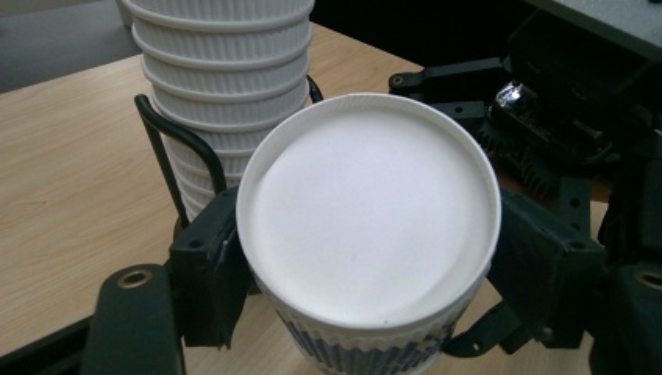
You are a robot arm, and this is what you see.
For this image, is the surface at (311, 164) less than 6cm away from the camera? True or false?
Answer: false
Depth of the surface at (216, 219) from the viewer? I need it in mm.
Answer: 79mm
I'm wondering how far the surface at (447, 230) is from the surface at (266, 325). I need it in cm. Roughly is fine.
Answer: 18cm
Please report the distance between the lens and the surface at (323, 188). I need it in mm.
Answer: 77mm
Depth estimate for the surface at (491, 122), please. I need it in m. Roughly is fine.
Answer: 0.15m
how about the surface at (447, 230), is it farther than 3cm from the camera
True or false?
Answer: true
